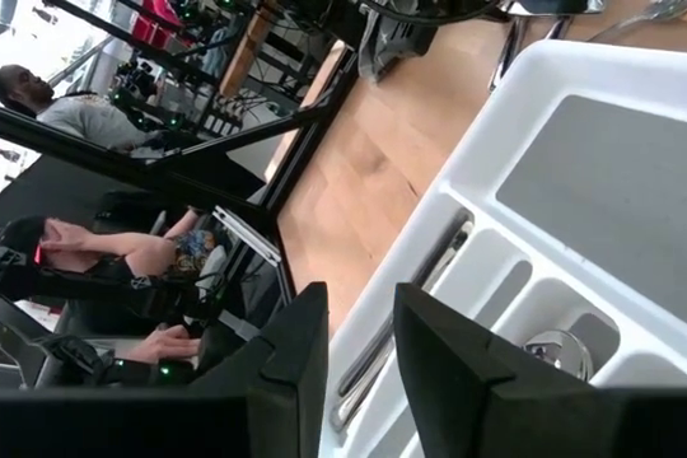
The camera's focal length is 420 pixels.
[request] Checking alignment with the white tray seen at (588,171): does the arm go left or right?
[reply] Right.
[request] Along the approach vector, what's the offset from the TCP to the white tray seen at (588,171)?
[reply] Approximately 18.1 cm.
